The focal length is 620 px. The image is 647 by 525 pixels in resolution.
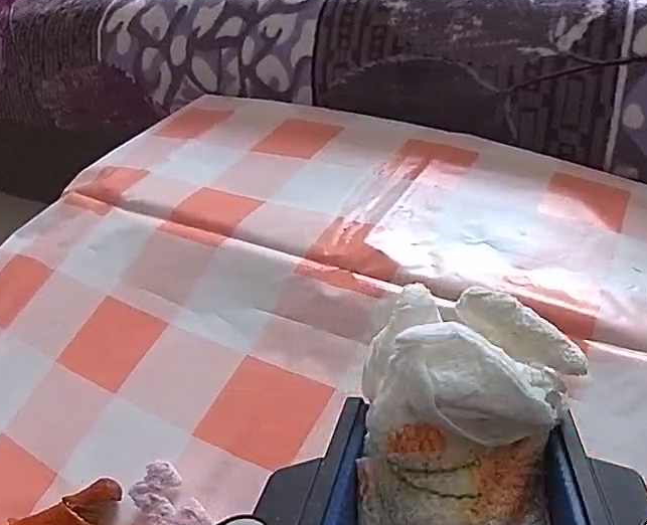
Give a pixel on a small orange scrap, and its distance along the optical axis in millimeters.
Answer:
[82,503], 261 millimeters

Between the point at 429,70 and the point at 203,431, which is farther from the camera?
the point at 429,70

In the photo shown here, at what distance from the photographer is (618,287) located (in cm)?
31.9

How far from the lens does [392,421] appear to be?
0.099 meters

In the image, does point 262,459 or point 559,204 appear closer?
point 262,459

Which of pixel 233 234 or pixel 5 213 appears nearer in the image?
pixel 233 234

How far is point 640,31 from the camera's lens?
0.404 metres

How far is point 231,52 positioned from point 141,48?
124 millimetres

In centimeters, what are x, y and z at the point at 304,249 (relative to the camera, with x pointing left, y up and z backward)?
(1.2, 0.8, -37.3)

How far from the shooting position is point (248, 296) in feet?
1.186

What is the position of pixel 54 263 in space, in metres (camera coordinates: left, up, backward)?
(0.194, 0.000, -0.415)

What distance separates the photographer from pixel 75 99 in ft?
2.318

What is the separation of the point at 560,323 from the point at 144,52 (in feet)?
1.697

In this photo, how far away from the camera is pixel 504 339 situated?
10.2cm

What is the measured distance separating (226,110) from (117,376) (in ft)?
0.965

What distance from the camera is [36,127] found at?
809mm

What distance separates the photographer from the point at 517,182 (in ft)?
1.338

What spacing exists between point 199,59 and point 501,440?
1.868ft
